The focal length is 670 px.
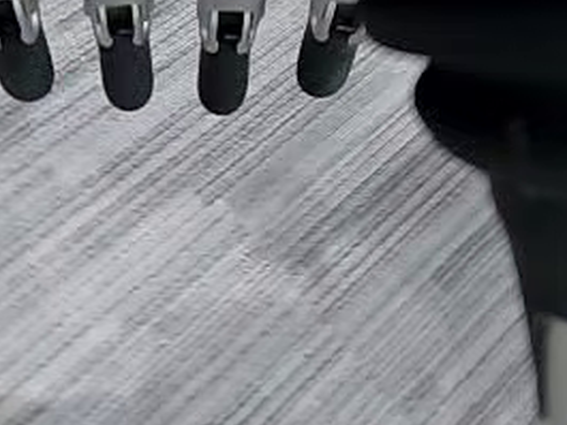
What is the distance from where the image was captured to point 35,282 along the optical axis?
58.0cm

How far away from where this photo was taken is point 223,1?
151 mm

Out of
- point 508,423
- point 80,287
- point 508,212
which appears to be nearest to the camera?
point 508,212

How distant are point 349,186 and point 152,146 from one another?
0.686 feet

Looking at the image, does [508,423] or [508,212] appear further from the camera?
[508,423]

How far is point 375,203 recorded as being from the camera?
71.6cm

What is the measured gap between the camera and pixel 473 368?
2.316 feet

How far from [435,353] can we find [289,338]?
0.16m

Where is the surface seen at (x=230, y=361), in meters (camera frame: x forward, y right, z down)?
(0.621, -0.051, 0.141)

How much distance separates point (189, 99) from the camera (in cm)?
67.5

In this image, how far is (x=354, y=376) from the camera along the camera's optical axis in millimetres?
660

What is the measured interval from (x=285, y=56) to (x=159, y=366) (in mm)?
351

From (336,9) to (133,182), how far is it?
514 millimetres

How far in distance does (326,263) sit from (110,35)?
1.722 feet

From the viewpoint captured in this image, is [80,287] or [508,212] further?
[80,287]

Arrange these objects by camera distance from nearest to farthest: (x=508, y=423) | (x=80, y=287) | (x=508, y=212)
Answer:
(x=508, y=212), (x=80, y=287), (x=508, y=423)

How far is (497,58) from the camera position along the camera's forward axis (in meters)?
0.05

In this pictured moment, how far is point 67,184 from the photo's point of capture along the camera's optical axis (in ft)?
2.00

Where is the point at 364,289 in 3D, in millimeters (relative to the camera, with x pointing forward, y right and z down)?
(687, 81, 79)

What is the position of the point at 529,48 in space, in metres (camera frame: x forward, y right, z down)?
(0.052, 0.018, -0.012)

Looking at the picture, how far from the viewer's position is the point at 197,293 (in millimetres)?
627

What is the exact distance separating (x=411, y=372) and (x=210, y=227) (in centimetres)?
25.0
